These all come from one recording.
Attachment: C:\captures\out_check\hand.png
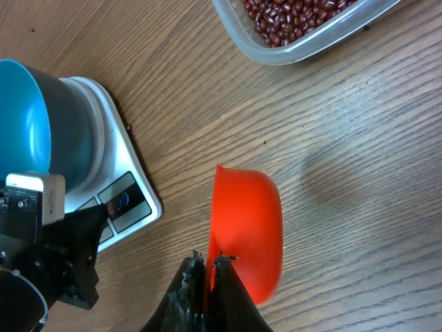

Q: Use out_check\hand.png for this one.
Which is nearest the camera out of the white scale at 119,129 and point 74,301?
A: Comparing the white scale at 119,129 with point 74,301, the nearer to the camera is point 74,301.
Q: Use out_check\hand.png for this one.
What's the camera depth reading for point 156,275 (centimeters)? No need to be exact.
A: The camera depth at point 156,275 is 36 centimeters.
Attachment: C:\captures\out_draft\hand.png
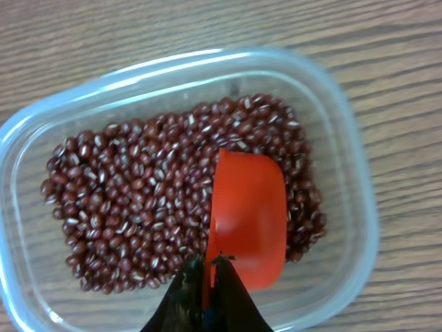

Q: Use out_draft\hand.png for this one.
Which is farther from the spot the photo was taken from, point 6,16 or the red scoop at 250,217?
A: Ranking point 6,16 and the red scoop at 250,217 by depth, the farther comes out as point 6,16.
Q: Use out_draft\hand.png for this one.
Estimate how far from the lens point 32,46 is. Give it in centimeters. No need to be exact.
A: The distance between the camera and point 32,46 comes out to 19 centimeters.
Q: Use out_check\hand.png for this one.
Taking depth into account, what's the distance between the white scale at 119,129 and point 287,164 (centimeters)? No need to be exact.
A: In the real scene, the white scale at 119,129 and point 287,164 are separated by 20 centimeters, point to point.
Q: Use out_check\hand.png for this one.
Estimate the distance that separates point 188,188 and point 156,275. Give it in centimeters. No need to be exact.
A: Taking depth into account, point 188,188 and point 156,275 are 12 centimeters apart.
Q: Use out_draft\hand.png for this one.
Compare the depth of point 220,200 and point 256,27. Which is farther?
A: Of point 220,200 and point 256,27, the one sitting further away is point 256,27.
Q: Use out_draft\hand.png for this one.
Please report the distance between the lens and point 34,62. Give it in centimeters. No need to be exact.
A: Measured from the camera, point 34,62 is 20 centimeters away.
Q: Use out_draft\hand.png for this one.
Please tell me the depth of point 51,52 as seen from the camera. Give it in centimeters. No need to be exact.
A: Point 51,52 has a depth from the camera of 19 centimeters.
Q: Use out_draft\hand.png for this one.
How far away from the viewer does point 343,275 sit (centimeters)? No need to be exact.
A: Point 343,275 has a depth from the camera of 19 centimeters.
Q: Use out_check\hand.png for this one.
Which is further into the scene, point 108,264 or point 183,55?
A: Between point 108,264 and point 183,55, the object deeper in the scene is point 108,264.
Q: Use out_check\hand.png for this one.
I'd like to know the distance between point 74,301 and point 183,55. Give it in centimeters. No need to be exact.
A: Point 74,301 and point 183,55 are 26 centimeters apart.
